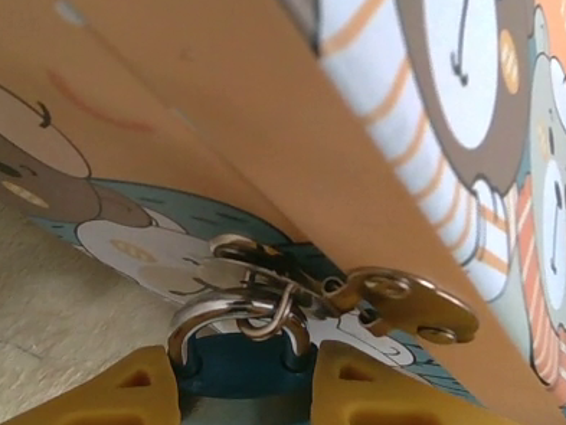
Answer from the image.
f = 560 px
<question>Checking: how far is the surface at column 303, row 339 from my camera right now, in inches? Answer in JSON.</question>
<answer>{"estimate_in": 3.6}</answer>
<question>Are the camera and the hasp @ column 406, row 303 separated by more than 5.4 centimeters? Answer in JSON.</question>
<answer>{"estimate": true}</answer>
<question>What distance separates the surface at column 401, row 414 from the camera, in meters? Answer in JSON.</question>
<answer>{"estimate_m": 0.074}</answer>
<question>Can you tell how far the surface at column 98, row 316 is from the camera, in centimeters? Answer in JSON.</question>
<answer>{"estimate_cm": 12.3}</answer>
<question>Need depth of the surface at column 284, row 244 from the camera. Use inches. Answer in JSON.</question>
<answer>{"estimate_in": 2.9}</answer>
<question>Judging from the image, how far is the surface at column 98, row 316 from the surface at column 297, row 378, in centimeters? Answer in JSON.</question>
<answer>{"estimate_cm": 5.3}</answer>
